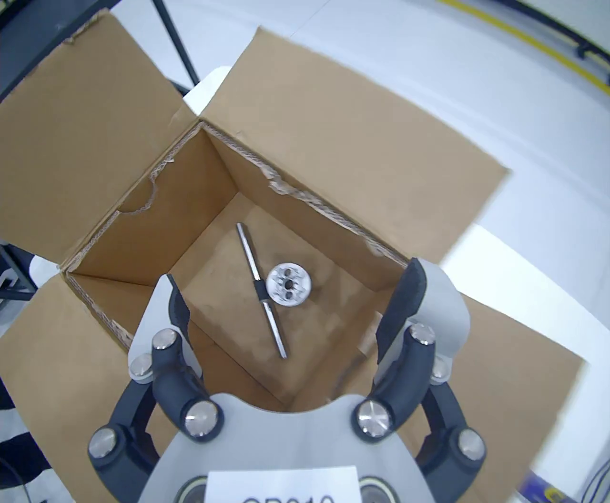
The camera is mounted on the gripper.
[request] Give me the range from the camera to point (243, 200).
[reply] 40.1 cm
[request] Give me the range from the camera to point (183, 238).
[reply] 36.4 cm
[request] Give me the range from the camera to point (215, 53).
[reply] 122.4 cm
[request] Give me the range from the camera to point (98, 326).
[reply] 21.3 cm
